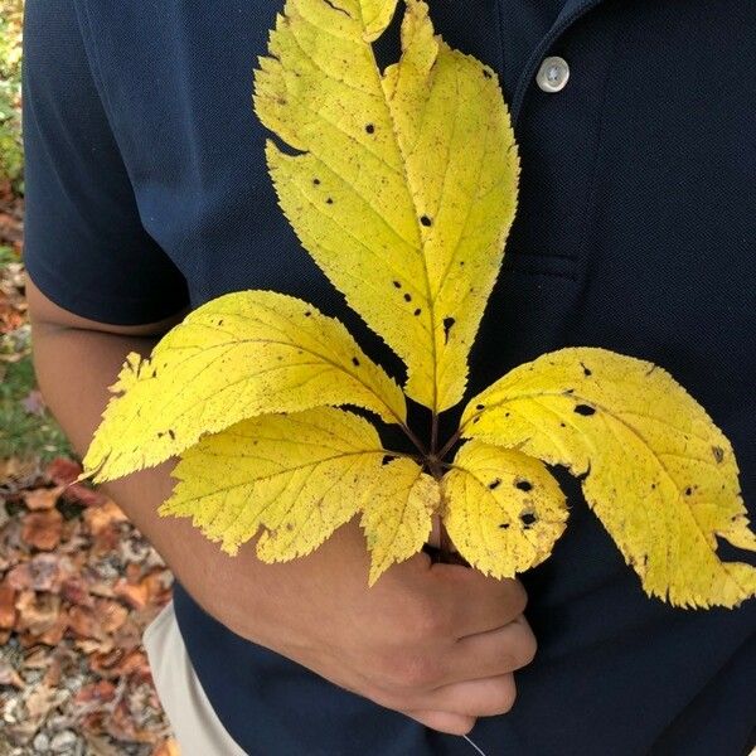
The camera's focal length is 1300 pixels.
Q: depth of the yellow leaflet at (233, 379)
Answer in a sentence.
A: The distance between the lens and the yellow leaflet at (233, 379) is 588 millimetres.
Q: If you stretched a string from the yellow leaflet at (233, 379) straight to the sleeve hem at (101, 303), how long would it be? Answer in a sentence.
A: Between the yellow leaflet at (233, 379) and the sleeve hem at (101, 303), the distance is 297 millimetres.
Q: Do you think the sleeve hem at (101, 303) or point (628, 497) is closer to the camera? Answer in a sentence.
A: Between the sleeve hem at (101, 303) and point (628, 497), the one that comes first in depth is point (628, 497).
Q: Which of point (315, 625) and point (406, 260) is at the front, depth-wise? Answer in a sentence.
A: Comparing point (315, 625) with point (406, 260), the nearer to the camera is point (406, 260).
Q: Could you estimate how far point (54, 367) is from the camera? Answer in a sentence.
A: The distance between the lens and point (54, 367) is 890 millimetres.
